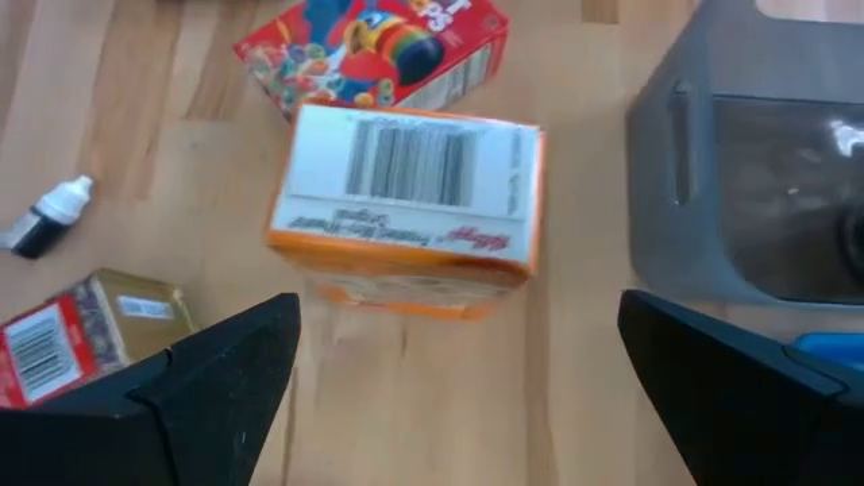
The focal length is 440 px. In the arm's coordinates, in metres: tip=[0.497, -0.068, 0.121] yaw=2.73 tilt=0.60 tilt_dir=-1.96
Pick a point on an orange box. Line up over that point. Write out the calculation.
Orange box: at (407, 211)
Spot straight below the gripper: (452, 333)
Gap right in the picture ≈ -0.016 m
Gap up in the picture ≈ 0.026 m
Picture right, in the arm's axes = (cos(yaw), sin(yaw)) = (cos(2.73), sin(2.73)) = (-0.916, 0.400)
Picture up, in the arm's axes = (-sin(yaw), cos(yaw)) = (-0.400, -0.916)
Move = gap right * picture right + gap up * picture up = -0.016 * (-0.916, 0.400) + 0.026 * (-0.400, -0.916) = (0.004, -0.030) m
New position = tip + move = (0.497, -0.068) + (0.004, -0.030) = (0.501, -0.098) m
Distance to move = sqrt(0.004^2 + (-0.030)^2) = 0.030 m
Lined up before the move (within 0.02 m)? 0.030 >= 0.02, so no
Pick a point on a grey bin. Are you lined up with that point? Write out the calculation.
Grey bin: at (745, 157)
Spot straight below the gripper: (452, 333)
Gap right in the picture ≈ 0.168 m
Gap up in the picture ≈ 0.100 m
Picture right, in the arm's axes = (cos(yaw), sin(yaw)) = (cos(2.73), sin(2.73)) = (-0.916, 0.400)
Picture up, in the arm's axes = (-sin(yaw), cos(yaw)) = (-0.400, -0.916)
Move = gap right * picture right + gap up * picture up = 0.168 * (-0.916, 0.400) + 0.100 * (-0.400, -0.916) = (-0.194, -0.024) m
New position = tip + move = (0.497, -0.068) + (-0.194, -0.024) = (0.303, -0.092) m
Distance to move = sqrt((-0.194)^2 + (-0.024)^2) = 0.195 m
Lined up (within 0.02 m)? 0.195 >= 0.02, so no
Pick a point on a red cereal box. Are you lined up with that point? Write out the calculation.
Red cereal box: at (353, 53)
Spot straight below the gripper: (452, 333)
Gap right in the picture ≈ -0.049 m
Gap up in the picture ≈ 0.129 m
Picture right, in the arm's axes = (cos(yaw), sin(yaw)) = (cos(2.73), sin(2.73)) = (-0.916, 0.400)
Picture up, in the arm's axes = (-sin(yaw), cos(yaw)) = (-0.400, -0.916)
Move = gap right * picture right + gap up * picture up = -0.049 * (-0.916, 0.400) + 0.129 * (-0.400, -0.916) = (-0.007, -0.138) m
New position = tip + move = (0.497, -0.068) + (-0.007, -0.138) = (0.490, -0.206) m
Distance to move = sqrt((-0.007)^2 + (-0.138)^2) = 0.138 m
Lined up (within 0.02 m)? 0.138 >= 0.02, so no
